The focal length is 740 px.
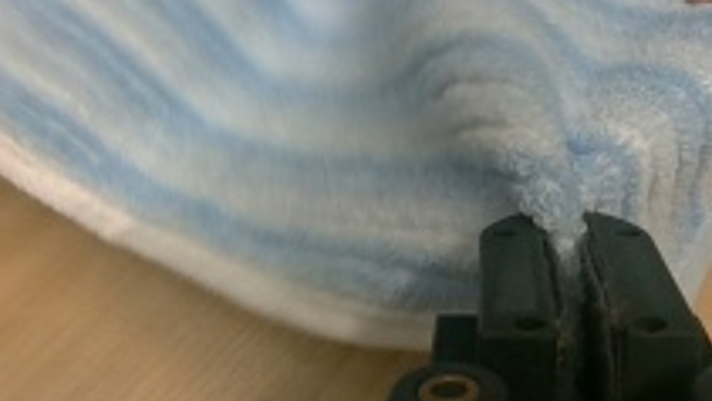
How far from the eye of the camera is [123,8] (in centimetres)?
19.1

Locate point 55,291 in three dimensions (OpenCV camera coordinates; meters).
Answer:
(-0.070, 0.022, 0.190)

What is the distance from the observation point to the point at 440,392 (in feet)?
0.241

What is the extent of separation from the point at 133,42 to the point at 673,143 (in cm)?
12.7

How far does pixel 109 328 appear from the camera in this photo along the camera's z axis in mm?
184

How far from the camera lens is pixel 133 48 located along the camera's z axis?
0.617 feet

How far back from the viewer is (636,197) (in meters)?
0.132

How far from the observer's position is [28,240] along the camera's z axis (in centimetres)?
19.6

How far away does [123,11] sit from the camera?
19.1cm

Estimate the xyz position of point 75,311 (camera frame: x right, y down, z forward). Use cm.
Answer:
(-6.5, 2.7, 18.7)

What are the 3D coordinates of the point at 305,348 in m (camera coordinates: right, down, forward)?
(-0.011, 0.035, 0.174)

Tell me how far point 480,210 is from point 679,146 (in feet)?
0.144

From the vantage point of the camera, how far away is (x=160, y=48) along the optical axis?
0.188m

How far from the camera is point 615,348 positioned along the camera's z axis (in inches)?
2.97
